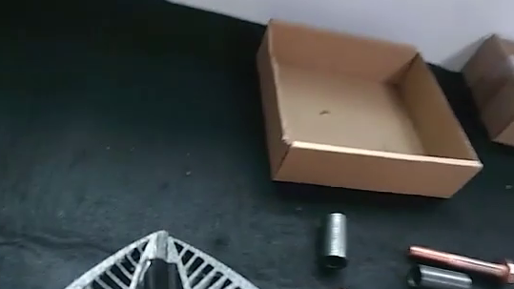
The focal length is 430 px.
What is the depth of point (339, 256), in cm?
26.2
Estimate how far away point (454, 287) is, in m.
0.273
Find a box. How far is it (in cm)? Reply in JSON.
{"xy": [370, 166], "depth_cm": 30.4}
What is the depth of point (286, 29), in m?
0.394
